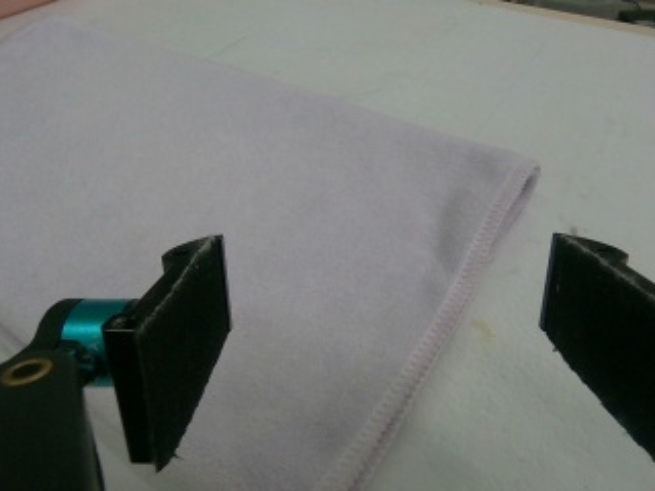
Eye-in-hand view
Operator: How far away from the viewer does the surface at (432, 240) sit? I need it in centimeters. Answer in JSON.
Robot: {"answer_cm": 19.6}
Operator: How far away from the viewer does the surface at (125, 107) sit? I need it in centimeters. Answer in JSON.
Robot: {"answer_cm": 28.8}
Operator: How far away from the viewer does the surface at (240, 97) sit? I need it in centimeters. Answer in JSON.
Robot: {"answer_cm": 29.0}
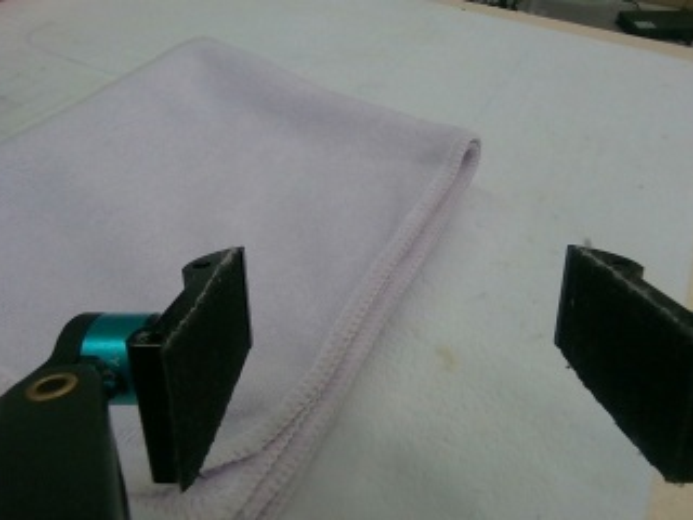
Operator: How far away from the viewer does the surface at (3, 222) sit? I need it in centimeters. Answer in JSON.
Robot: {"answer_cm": 22.5}
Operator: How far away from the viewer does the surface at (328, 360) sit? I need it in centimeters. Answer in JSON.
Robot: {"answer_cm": 17.0}
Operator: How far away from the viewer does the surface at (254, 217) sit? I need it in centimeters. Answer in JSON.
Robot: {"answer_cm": 22.4}
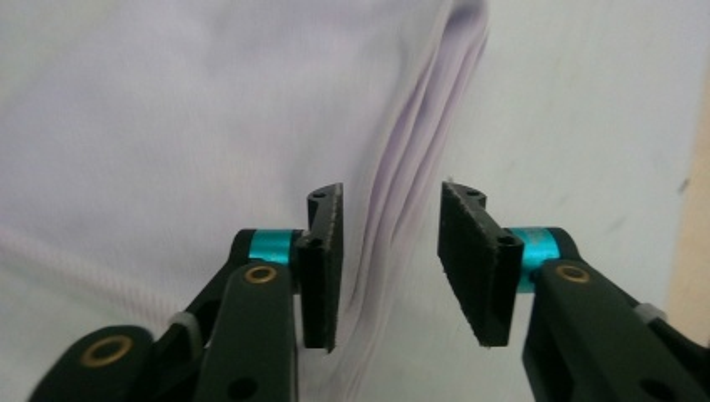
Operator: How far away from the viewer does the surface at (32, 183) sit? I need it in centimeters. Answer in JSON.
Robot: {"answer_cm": 18.3}
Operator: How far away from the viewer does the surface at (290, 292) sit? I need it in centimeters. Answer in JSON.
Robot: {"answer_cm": 6.4}
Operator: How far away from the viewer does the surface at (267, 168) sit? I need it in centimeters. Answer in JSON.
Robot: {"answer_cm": 17.8}
